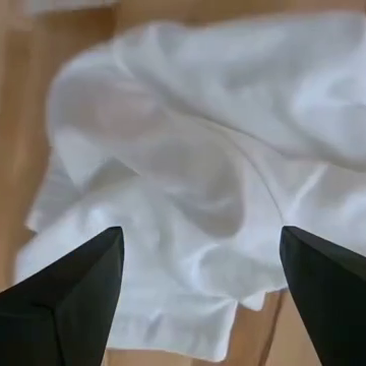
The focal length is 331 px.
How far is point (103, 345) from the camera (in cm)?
8.5
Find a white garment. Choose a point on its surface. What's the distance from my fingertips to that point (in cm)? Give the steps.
Where the fingertips would meet: pixel (202, 240), depth ~ 10.9 cm
White garment: pixel (231, 174), depth ~ 18.8 cm
Forward = object depth - fingertip depth = 18.8 - 10.9 = 7.9 cm
Right of the fingertips ~ 2.4 cm
Down from the fingertips ~ -2.4 cm
Distance = sqrt(forward**2 + right**2 + down**2) = sqrt(7.9**2 + 2.4**2 + (-2.4)**2) = 8.6 cm
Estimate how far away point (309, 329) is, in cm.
8.8
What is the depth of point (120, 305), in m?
0.204
